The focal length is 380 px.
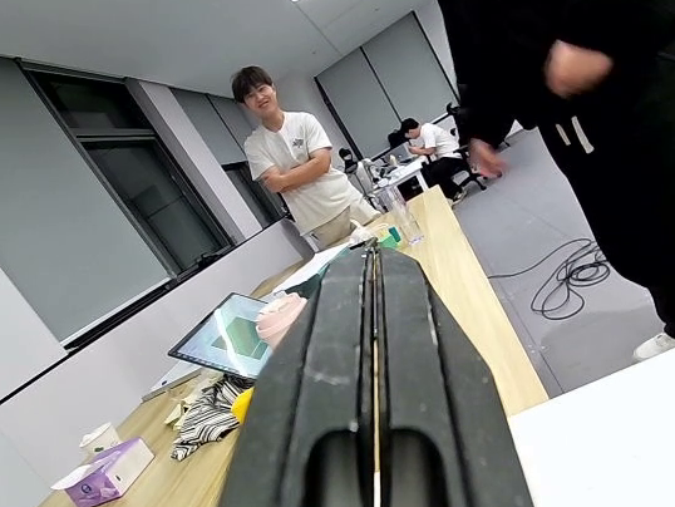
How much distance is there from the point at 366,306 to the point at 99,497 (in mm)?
961

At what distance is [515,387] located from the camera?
41.7 cm

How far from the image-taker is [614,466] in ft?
0.926

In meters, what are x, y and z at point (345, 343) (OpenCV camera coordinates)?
(0.001, 0.015, 0.065)

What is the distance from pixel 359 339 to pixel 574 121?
84.1cm

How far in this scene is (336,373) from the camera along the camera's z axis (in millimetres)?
62

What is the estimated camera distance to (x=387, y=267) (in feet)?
0.262

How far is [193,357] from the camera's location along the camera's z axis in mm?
833

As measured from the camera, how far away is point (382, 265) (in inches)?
3.20

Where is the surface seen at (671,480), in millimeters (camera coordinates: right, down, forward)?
(234, 160, 250)

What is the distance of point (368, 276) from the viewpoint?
0.079m

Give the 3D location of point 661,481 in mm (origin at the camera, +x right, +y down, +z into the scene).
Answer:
(230, 162, 254)

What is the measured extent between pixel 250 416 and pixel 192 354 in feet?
2.803

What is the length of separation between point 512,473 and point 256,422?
0.125 feet

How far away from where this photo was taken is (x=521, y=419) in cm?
36.9

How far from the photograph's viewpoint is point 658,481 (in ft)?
0.838
